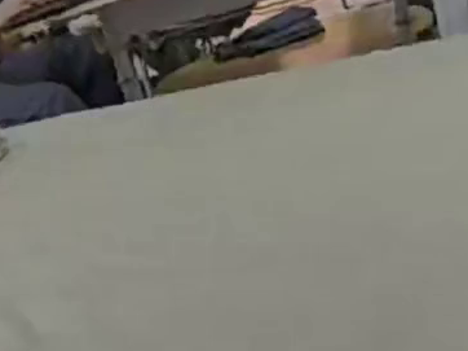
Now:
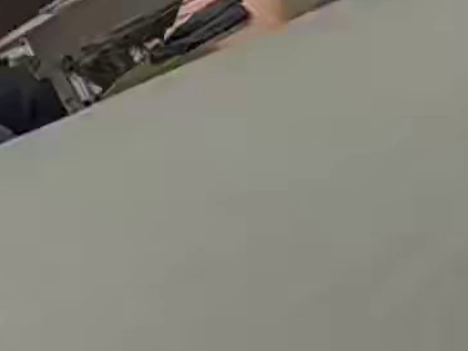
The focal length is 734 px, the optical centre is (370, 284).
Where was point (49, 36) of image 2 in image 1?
[120, 13]
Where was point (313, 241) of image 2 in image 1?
[421, 312]
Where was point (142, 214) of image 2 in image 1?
[218, 233]
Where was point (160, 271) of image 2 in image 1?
[241, 305]
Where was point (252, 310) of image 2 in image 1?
out of view
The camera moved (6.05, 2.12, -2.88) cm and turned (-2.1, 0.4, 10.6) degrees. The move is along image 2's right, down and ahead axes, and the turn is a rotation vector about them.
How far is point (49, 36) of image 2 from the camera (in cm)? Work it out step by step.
In image 1: (120, 13)
Lens distortion: too large to triangulate
Depth by eye ≈ 151.1 cm
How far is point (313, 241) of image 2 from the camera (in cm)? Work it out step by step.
In image 1: (421, 312)
Lens distortion: small
Without the rotation = (421, 312) rotated by (2.1, -0.4, -10.6) degrees = (418, 276)
Disparity in x = 418 − 313 = 105 px
Pixels from centre = 418 − 370 = 48 px
Depth = (focal length × move right − pixels from centre × move ahead) ÷ disparity = (734 × 6.05 − 48 × (-2.88)) ÷ 105 = (4440.7 − (-138.24)) ÷ 105 = 4578.94 ÷ 105 = 43.6 cm
